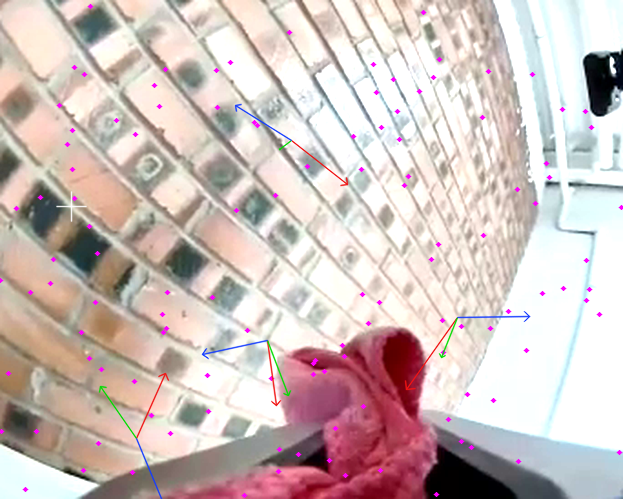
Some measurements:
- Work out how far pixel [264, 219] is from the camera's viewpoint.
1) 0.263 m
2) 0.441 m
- 2
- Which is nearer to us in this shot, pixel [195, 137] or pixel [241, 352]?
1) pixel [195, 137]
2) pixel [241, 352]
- 1
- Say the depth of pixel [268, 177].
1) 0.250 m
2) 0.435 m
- 2
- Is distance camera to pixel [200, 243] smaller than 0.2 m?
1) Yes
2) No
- 2
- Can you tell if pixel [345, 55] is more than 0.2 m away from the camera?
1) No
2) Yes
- 2
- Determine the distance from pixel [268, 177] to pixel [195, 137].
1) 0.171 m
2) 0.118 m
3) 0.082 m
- 2
